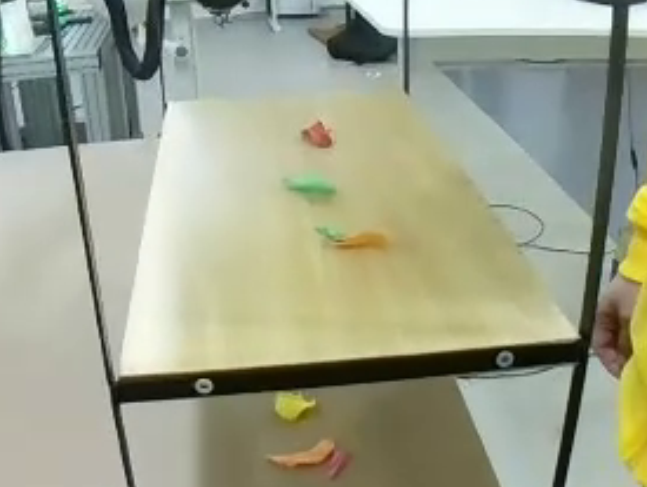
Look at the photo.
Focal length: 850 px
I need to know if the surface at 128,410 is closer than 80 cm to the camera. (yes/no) Yes
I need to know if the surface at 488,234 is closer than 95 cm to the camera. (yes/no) Yes
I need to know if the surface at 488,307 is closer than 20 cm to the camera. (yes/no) No
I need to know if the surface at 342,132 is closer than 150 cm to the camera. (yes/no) Yes
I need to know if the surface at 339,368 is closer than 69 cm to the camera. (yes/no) Yes
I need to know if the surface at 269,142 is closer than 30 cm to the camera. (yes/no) No
